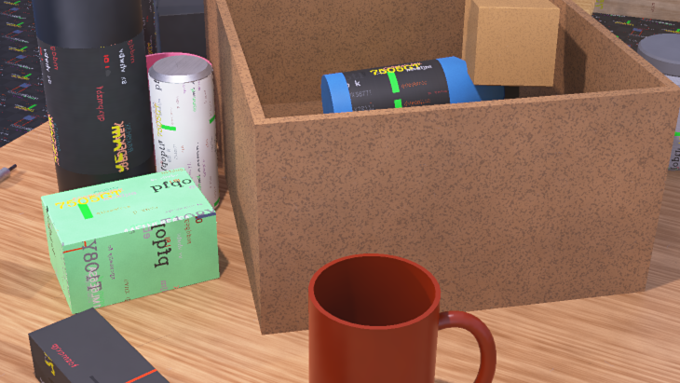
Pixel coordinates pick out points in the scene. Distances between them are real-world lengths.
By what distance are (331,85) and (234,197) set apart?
0.425 ft

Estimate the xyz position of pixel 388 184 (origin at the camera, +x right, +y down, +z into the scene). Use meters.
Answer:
(0.034, -0.004, 0.704)

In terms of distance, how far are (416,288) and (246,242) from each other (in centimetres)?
20.9

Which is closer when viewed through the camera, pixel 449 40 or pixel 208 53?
pixel 208 53

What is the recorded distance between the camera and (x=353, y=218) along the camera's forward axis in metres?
0.712

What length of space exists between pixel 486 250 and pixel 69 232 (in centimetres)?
30.6

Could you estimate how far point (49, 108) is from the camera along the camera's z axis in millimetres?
860

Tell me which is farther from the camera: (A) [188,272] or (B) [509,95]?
(B) [509,95]

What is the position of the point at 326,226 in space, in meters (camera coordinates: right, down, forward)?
(-0.009, 0.025, 0.710)

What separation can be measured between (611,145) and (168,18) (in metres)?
0.522

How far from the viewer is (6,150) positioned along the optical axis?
995 mm

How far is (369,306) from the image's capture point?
25.64 inches

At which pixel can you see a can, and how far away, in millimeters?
[185,120], 836 millimeters

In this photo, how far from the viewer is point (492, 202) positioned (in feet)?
2.392

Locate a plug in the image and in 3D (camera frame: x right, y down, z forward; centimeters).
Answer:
(1, 175), at (-31.2, -1.5, 93.5)

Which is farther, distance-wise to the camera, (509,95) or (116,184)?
(509,95)

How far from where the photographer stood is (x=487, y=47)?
0.799m

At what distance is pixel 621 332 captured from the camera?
754mm

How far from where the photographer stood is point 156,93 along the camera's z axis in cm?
83.1

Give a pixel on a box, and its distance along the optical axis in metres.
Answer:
(510, 38), 0.797 metres
